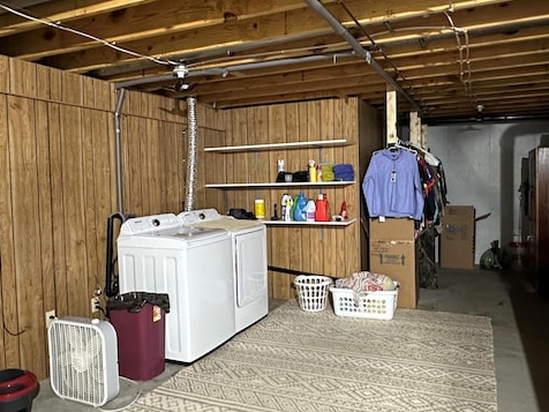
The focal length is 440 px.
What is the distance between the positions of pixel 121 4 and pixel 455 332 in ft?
11.5

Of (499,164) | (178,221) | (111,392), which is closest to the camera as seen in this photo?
(111,392)

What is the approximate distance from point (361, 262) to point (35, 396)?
3288 millimetres

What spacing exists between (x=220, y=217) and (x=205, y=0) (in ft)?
8.19

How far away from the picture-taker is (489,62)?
353cm

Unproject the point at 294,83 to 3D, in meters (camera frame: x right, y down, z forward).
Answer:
(0.19, -1.13, 4.09)

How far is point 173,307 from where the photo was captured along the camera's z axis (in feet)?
10.7

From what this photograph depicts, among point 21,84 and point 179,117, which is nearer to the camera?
point 21,84

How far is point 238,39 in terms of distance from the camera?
9.21 ft

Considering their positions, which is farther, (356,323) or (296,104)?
(296,104)

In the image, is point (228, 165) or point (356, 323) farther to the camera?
point (228, 165)

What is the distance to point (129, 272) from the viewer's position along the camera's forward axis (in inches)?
137

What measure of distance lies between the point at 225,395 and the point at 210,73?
2283 millimetres

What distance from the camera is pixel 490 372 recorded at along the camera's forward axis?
9.99ft

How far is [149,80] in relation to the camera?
11.6ft

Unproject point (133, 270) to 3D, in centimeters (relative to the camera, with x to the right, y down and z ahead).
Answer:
(-109, 50, 345)

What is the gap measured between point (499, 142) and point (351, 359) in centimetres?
502

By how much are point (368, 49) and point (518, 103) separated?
329 cm

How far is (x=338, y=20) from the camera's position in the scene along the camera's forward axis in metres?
2.53

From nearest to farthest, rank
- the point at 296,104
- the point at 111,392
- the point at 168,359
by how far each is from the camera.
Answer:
1. the point at 111,392
2. the point at 168,359
3. the point at 296,104

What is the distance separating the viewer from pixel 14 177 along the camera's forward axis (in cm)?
299

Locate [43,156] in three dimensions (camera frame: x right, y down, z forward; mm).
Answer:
(-1637, -352, 3171)

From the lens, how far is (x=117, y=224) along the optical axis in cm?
378
